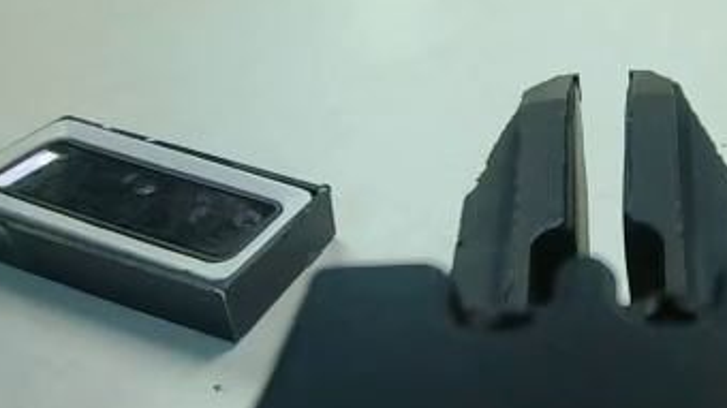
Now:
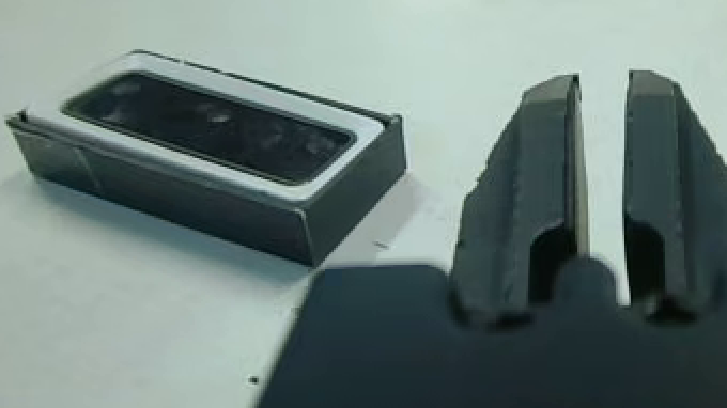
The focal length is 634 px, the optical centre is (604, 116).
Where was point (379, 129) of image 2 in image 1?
[306, 198]
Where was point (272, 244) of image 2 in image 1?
[195, 321]
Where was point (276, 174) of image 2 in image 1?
[200, 250]
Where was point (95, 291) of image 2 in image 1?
[17, 370]
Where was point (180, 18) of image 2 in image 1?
[114, 71]
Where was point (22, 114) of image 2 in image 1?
out of view
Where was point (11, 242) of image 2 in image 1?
out of view
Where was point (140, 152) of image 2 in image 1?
[63, 229]
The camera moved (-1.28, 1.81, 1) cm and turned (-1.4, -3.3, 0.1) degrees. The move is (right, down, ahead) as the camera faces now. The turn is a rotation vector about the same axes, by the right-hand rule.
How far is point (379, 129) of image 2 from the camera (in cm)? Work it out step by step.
In image 1: (306, 198)
Lens distortion: small
Corrected for the turn = (306, 198) rotated by (1.4, 3.3, -0.1) degrees = (350, 181)
Shift in y = 181 − 129 = 52 px
Pixels from centre = 181 − 116 = 65 px
Depth = (focal length × move down − pixels from centre × move ahead) / shift = (634 × 1.81 − 65 × 1) / 52 = (1147.54 − 65) / 52 = 1082.54 / 52 = 20.8 cm
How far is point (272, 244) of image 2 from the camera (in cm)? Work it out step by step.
In image 1: (195, 321)
Lens distortion: small
Corrected for the turn = (195, 321) rotated by (1.4, 3.3, -0.1) degrees = (248, 298)
Shift in y = 298 − 244 = 54 px
Pixels from centre = 298 − 116 = 182 px
Depth = (focal length × move down − pixels from centre × move ahead) / shift = (634 × 1.81 − 182 × 1) / 54 = (1147.54 − 182) / 54 = 965.54 / 54 = 17.9 cm
